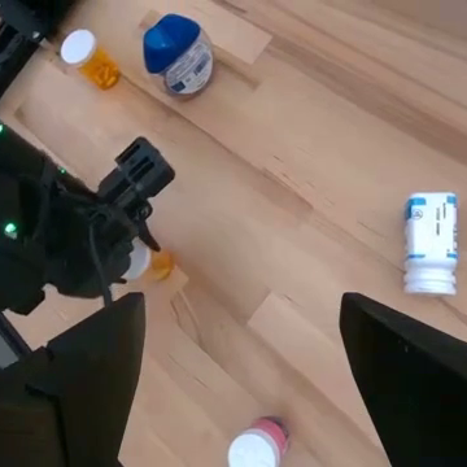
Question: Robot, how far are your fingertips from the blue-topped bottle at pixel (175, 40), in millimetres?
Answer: About 382 millimetres

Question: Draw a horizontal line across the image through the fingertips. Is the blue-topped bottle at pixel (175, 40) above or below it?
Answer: Above

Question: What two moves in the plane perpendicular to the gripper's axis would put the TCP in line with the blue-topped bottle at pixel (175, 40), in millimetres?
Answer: 43 millimetres to the left, 92 millimetres up

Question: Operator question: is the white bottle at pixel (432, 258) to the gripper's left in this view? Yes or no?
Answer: No

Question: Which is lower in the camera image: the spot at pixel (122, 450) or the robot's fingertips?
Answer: The spot at pixel (122, 450)

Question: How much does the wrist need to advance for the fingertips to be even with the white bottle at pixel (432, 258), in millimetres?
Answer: About 213 millimetres

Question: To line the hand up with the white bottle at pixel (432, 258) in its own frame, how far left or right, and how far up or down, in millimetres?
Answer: 169 millimetres to the right, 78 millimetres down

